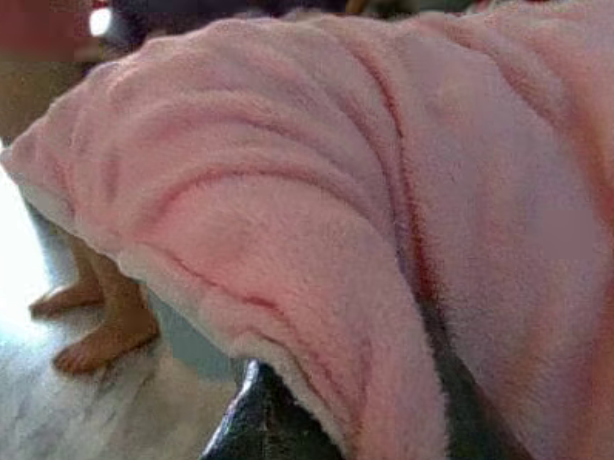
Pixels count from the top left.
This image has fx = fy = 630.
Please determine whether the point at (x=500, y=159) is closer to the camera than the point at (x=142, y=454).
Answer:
yes
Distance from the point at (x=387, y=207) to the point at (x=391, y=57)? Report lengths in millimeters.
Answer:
37
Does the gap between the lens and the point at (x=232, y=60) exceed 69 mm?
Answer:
yes
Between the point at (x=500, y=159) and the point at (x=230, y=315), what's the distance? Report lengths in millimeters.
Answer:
60
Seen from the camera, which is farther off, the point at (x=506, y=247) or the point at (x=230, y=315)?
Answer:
point at (x=506, y=247)
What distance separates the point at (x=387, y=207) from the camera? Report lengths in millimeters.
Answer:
95
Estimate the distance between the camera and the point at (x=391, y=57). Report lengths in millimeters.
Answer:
119
